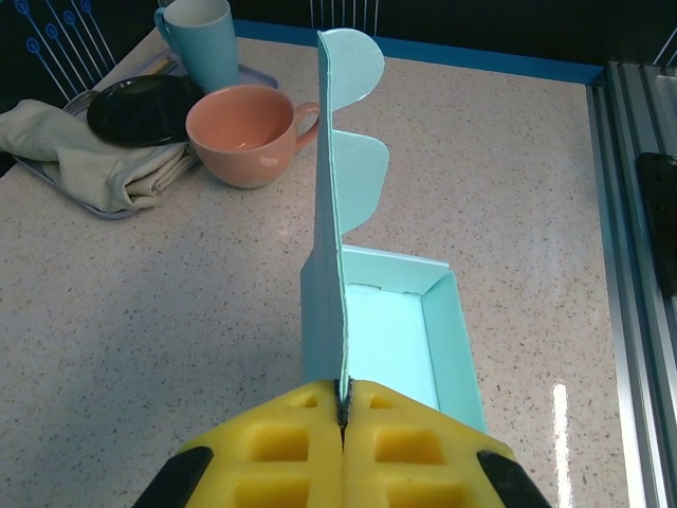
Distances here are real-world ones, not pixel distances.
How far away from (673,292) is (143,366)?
50.0 cm

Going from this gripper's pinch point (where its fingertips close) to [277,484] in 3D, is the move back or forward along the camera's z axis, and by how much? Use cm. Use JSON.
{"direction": "back", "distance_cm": 3.6}

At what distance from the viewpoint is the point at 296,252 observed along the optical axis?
43.2 cm

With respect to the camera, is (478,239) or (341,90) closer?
(341,90)

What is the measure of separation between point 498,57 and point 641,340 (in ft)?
1.56

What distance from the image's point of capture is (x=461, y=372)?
270 millimetres

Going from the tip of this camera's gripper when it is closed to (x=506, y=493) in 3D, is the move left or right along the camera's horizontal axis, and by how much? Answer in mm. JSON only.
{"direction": "right", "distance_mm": 20}

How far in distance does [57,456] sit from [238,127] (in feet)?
1.21

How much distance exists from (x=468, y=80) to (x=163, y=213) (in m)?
0.46

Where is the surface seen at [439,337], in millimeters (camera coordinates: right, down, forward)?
(72, 59, 292)

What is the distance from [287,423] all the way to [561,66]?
28.97 inches

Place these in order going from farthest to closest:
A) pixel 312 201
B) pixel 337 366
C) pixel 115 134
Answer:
pixel 115 134 > pixel 312 201 > pixel 337 366

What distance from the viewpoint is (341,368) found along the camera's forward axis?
85 millimetres

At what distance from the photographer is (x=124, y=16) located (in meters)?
0.65

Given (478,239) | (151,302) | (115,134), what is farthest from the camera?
(115,134)

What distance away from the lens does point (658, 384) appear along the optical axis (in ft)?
1.15

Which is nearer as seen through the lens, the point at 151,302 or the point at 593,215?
the point at 151,302

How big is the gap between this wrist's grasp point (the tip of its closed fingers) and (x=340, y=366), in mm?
13

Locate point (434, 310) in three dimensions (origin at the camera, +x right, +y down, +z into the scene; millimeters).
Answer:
(70, 42, 301)

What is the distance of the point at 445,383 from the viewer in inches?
10.90

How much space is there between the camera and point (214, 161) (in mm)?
426

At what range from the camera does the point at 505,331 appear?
1.234 ft

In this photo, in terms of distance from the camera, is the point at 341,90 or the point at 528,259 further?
the point at 528,259

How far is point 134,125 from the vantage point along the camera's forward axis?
52.3cm

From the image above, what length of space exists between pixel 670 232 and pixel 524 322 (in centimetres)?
19.8

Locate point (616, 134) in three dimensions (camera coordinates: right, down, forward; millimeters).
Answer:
(364, -155, 533)

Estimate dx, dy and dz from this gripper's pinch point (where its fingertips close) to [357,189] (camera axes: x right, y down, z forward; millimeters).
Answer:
(8, -67, 122)
